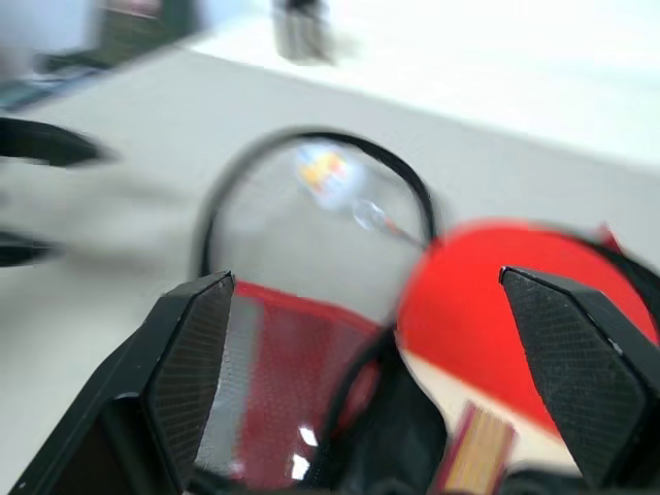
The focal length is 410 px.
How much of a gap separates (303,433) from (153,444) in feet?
0.538

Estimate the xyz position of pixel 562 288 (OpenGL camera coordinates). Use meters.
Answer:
(0.048, -0.008, -0.081)

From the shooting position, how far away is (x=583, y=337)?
7.3 centimetres

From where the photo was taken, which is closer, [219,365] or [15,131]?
[219,365]

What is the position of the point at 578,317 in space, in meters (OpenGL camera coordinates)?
(0.047, -0.013, -0.074)

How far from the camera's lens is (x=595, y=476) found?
69mm

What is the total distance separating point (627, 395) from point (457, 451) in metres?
0.168

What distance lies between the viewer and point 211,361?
8.6cm

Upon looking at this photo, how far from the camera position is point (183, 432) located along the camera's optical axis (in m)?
0.070

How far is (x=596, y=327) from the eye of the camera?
0.070 meters

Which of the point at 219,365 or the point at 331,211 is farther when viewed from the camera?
the point at 331,211

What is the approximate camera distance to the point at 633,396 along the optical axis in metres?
0.061

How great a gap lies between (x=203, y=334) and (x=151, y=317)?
1.2 cm

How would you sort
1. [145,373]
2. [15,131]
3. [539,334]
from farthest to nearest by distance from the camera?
[15,131], [539,334], [145,373]

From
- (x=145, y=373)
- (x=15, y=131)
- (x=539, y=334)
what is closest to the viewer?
(x=145, y=373)

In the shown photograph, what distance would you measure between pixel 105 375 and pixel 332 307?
0.204m

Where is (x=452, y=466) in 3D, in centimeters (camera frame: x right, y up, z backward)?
(6.4, -11.0, -20.2)

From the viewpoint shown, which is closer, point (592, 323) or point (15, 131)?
point (592, 323)

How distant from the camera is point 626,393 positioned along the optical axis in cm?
6.2

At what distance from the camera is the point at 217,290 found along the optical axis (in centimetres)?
9.1

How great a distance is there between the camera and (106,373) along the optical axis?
6.2 cm

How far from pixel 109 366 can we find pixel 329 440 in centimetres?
17.1
